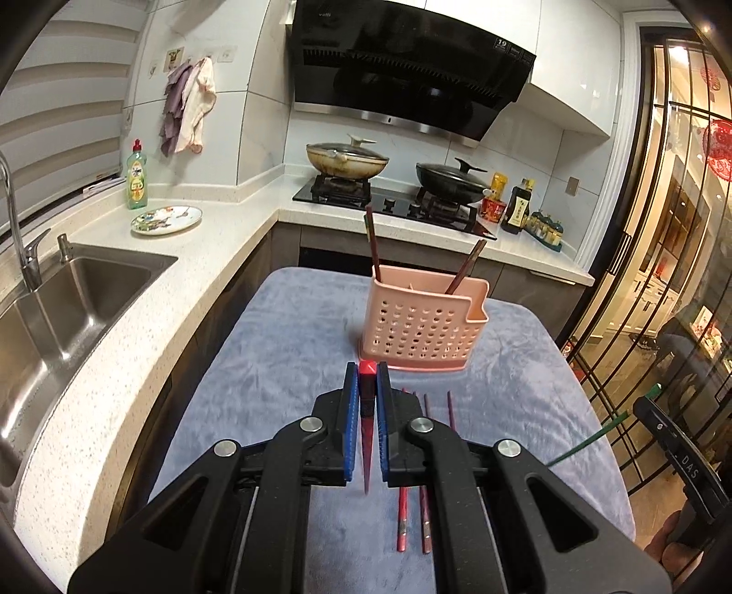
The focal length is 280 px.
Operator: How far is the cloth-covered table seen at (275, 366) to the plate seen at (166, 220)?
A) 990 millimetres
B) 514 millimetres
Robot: B) 514 millimetres
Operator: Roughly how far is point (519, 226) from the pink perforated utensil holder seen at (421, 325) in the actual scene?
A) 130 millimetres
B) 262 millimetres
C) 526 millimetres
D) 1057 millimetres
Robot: D) 1057 millimetres
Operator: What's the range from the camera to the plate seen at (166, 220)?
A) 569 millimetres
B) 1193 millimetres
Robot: A) 569 millimetres
